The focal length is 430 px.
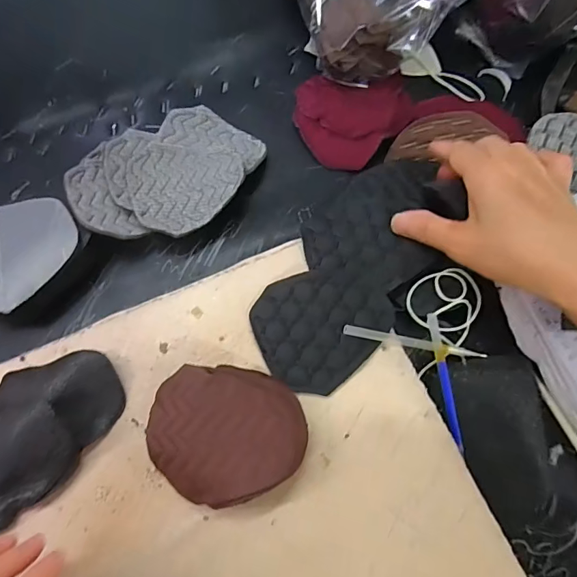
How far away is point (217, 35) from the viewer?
1.426 feet

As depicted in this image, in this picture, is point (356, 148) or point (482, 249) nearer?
point (482, 249)

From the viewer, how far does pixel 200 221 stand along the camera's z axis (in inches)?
13.88

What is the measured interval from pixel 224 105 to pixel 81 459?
34.0cm

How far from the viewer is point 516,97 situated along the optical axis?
17.14 inches

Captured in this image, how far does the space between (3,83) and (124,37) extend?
12.5 cm

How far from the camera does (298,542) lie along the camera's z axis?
10.83 inches

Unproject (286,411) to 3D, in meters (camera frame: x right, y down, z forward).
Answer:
(-0.002, 0.081, 0.278)

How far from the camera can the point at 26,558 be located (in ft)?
0.713

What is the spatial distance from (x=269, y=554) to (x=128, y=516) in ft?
0.323

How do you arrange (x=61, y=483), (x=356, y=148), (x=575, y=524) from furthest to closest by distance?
(x=356, y=148) > (x=575, y=524) > (x=61, y=483)

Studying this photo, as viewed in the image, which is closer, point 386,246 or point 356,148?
point 386,246

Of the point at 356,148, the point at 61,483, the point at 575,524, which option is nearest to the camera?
the point at 61,483

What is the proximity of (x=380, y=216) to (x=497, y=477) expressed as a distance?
8.21 inches

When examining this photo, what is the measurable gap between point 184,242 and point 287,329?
129mm

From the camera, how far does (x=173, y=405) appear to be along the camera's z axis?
27.5cm

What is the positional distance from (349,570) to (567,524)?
15.6cm

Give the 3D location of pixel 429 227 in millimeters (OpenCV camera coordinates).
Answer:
(97, -42, 312)

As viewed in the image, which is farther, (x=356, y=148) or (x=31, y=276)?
(x=356, y=148)

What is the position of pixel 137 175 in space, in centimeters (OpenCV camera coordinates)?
(-13.0, -9.6, 35.6)

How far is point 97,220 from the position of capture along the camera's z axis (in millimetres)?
340

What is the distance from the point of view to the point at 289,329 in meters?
0.316

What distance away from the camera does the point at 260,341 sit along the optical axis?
1.024 feet
